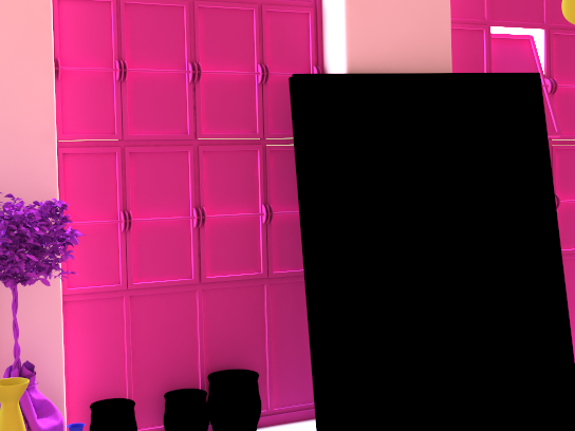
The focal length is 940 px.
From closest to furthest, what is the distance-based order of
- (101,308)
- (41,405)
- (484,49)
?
(41,405), (101,308), (484,49)

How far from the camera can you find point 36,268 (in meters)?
3.03

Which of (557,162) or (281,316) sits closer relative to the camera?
(281,316)

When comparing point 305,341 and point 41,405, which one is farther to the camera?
point 305,341

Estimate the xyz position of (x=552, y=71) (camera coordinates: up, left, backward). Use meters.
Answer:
(0.73, -1.33, -4.71)

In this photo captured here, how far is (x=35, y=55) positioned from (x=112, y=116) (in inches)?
17.8

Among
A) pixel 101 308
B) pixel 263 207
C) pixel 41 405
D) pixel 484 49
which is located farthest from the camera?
pixel 484 49

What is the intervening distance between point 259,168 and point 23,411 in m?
1.48

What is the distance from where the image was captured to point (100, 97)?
145 inches

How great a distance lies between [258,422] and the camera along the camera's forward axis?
12.6ft

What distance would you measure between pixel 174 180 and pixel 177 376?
0.81m

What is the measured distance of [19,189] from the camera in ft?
10.9

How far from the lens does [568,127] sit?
478cm

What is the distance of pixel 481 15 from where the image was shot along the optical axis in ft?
14.8

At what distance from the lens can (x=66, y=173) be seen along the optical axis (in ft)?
11.9

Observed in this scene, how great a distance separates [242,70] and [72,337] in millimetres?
1300

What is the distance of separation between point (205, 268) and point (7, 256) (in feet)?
3.79

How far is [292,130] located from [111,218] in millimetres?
886

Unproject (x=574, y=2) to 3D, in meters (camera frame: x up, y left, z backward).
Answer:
(0.35, -0.47, -1.53)

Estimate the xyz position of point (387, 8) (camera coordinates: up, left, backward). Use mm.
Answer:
(888, -429, -4010)

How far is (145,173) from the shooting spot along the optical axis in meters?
3.77

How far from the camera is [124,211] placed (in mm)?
3729

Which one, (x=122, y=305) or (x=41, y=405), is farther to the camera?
(x=122, y=305)
